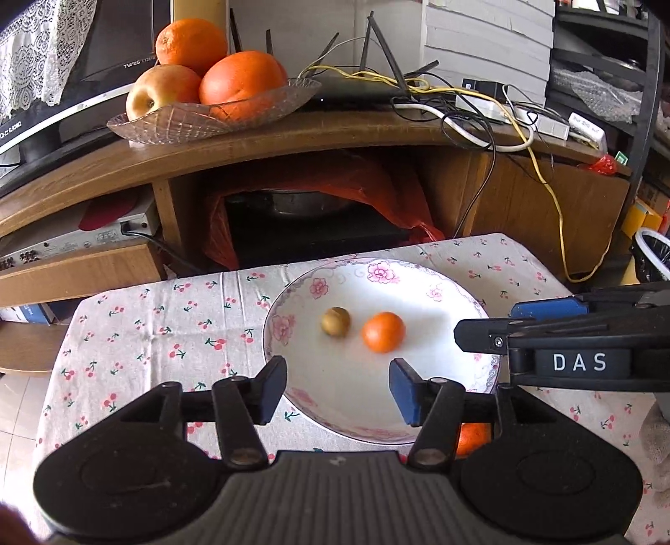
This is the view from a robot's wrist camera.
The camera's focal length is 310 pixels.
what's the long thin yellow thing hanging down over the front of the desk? A yellow cable.
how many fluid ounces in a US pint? There are 16 US fluid ounces in a US pint.
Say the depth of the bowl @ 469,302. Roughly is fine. 10 inches
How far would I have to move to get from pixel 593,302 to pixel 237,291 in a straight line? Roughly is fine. 11 inches
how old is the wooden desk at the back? Can't tell from the photo.
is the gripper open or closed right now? Open.
